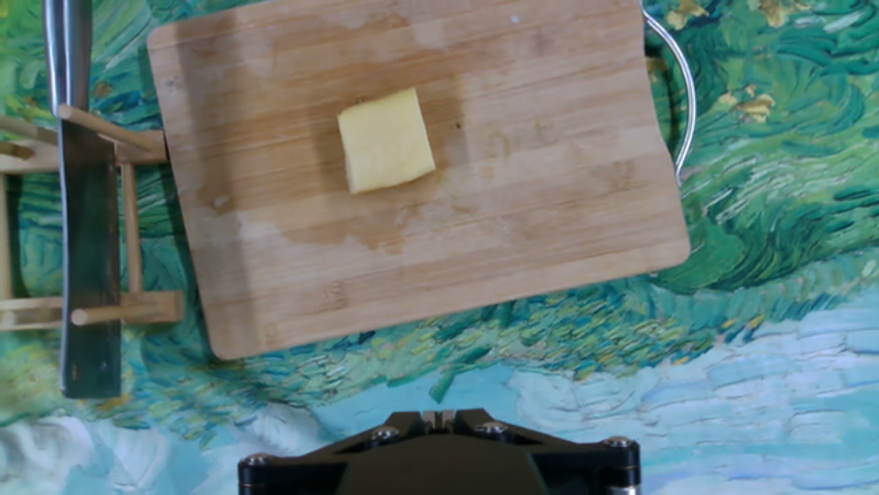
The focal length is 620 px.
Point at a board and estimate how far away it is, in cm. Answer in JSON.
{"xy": [541, 213], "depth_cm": 42.8}
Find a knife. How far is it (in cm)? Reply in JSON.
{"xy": [89, 193], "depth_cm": 39.5}
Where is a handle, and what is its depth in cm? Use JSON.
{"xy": [654, 25], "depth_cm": 43.4}
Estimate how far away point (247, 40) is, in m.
0.43
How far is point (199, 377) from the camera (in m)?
0.45
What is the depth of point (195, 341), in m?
0.45
